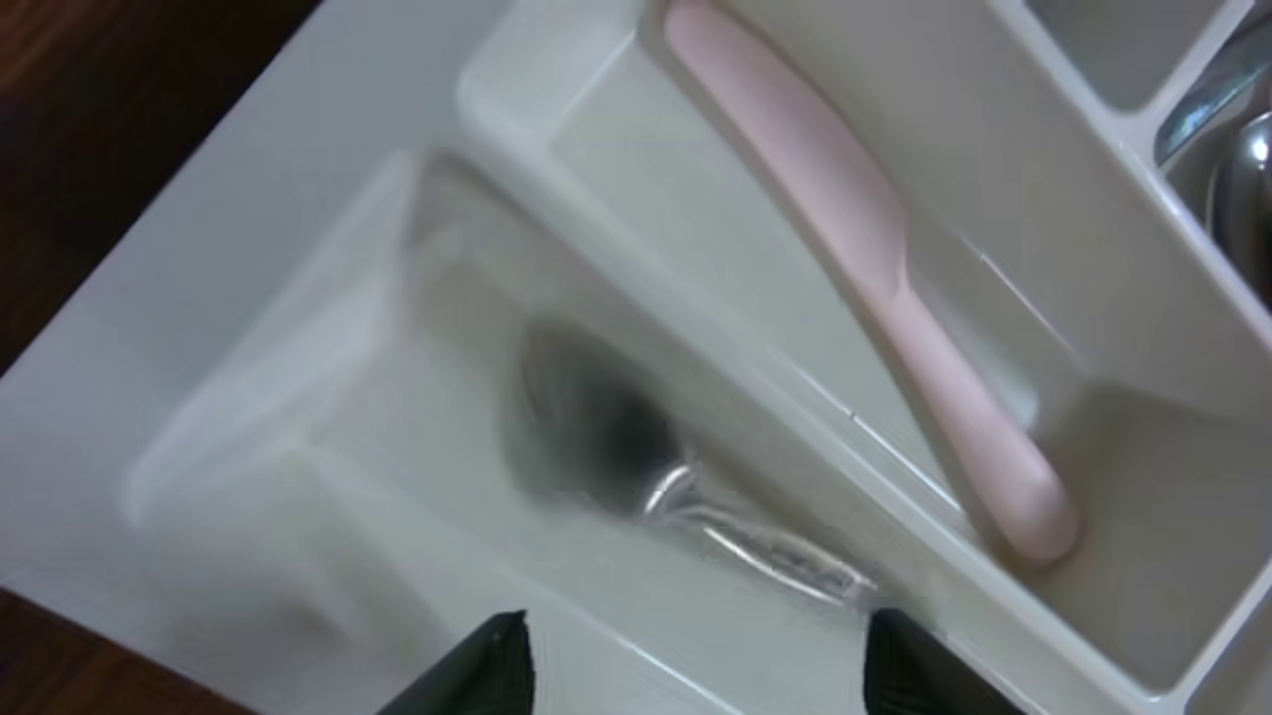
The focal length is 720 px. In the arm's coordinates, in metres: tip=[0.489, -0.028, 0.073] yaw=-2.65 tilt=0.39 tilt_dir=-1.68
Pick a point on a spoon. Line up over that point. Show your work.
Spoon: pixel (1264, 187)
Spot straight below the gripper: (627, 489)
Error right in the image ≈ 0.177 m
Error up in the image ≈ 0.078 m
Image right, in the arm's axes = (cos(yaw), sin(yaw)) = (cos(-2.65), sin(-2.65)) = (-0.882, -0.472)
Image up, in the arm's axes = (-sin(yaw), cos(yaw)) = (0.472, -0.882)
Move = error right × image right + error up × image up = 0.177 × (-0.882, -0.472) + 0.078 × (0.472, -0.882) = (-0.119, -0.152) m
Goal = tip + move = (0.489, -0.028) + (-0.119, -0.152) = (0.370, -0.180) m
Distance to move = √((-0.119)² + (-0.152)²) = 0.193 m
Lined up already (within 0.02 m)? 0.193 ≥ 0.02, so no
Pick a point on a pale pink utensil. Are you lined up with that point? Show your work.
Pale pink utensil: pixel (821, 165)
Spot straight below the gripper: (627, 489)
Error right in the image ≈ 0.047 m
Error up in the image ≈ 0.077 m
Image right, in the arm's axes = (cos(yaw), sin(yaw)) = (cos(-2.65), sin(-2.65)) = (-0.882, -0.472)
Image up, in the arm's axes = (-sin(yaw), cos(yaw)) = (0.472, -0.882)
Move = error right × image right + error up × image up = 0.047 × (-0.882, -0.472) + 0.077 × (0.472, -0.882) = (-0.005, -0.090) m
Goal = tip + move = (0.489, -0.028) + (-0.005, -0.090) = (0.484, -0.118) m
Distance to move = √((-0.005)² + (-0.090)²) = 0.090 m
Lined up (within 0.02 m)? 0.090 ≥ 0.02, so no
